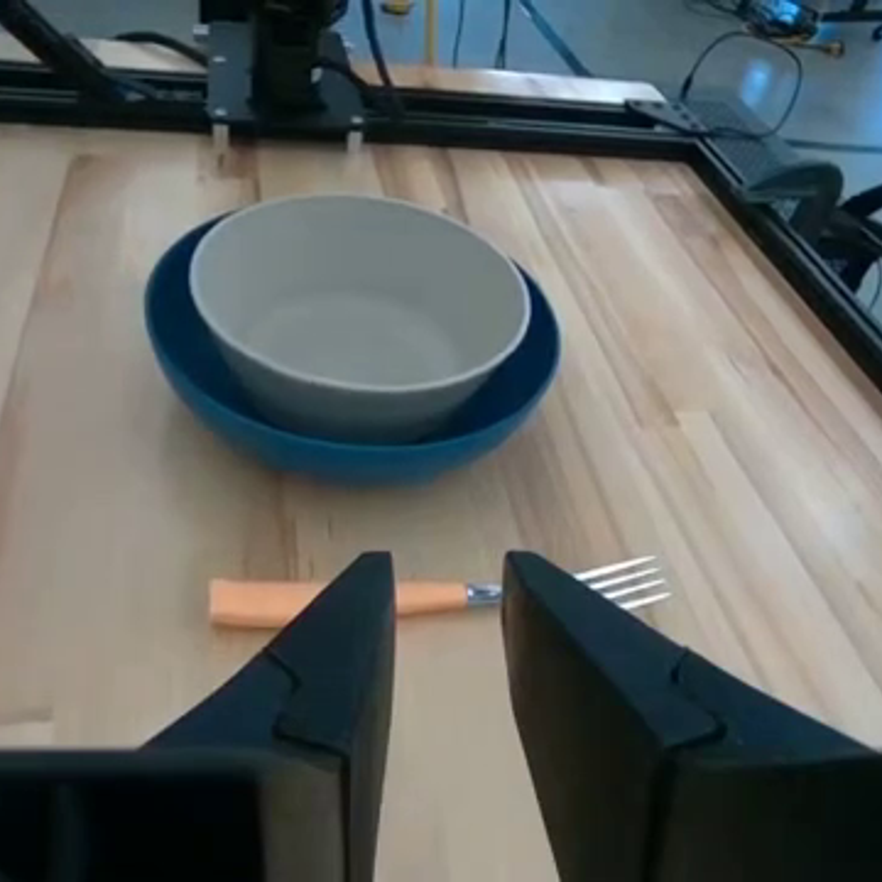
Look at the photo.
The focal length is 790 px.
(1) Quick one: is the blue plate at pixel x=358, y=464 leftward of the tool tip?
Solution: yes
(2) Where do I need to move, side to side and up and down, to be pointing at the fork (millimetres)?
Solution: left 68 and down 121
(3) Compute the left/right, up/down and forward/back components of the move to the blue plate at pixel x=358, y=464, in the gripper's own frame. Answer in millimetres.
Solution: left 24, down 75 and forward 235
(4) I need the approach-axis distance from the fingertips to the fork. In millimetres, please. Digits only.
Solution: 192
